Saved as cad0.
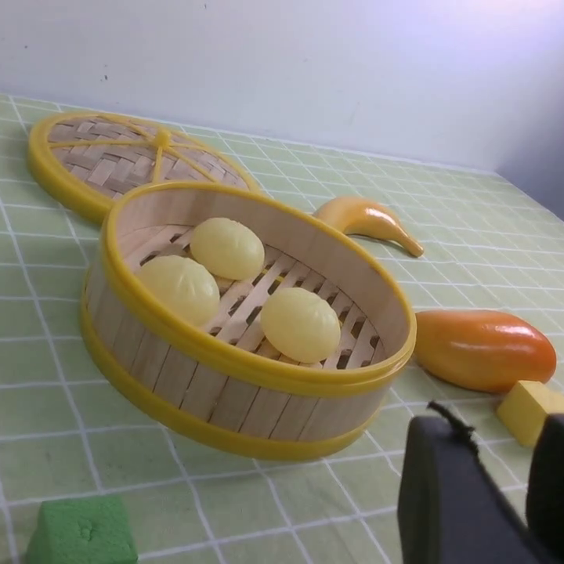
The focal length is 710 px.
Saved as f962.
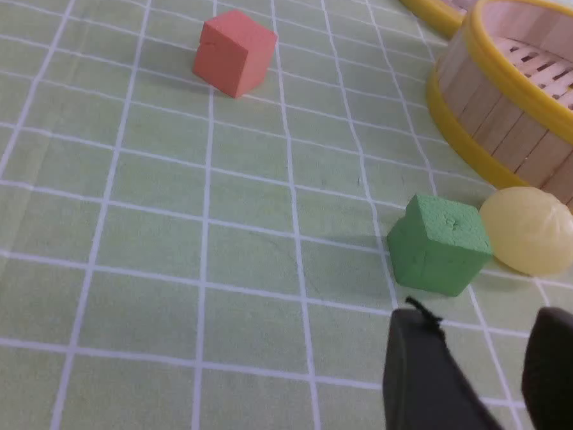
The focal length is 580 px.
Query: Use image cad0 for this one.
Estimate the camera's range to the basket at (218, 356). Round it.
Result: 37 cm
